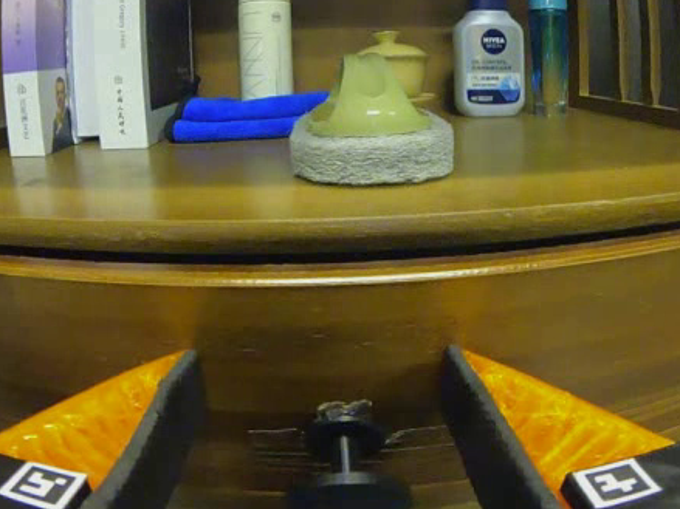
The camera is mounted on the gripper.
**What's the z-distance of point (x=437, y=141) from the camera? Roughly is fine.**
8 inches.

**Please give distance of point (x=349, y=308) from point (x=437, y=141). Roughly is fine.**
4 inches.

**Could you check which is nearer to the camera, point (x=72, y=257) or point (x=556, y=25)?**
Point (x=72, y=257).

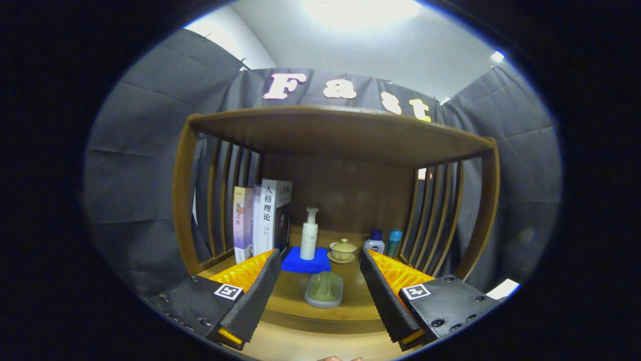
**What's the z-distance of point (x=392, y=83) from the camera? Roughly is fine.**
43 inches.

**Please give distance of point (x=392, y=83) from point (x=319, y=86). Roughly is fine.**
28 inches.

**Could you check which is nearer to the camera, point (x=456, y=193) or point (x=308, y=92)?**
Point (x=456, y=193).

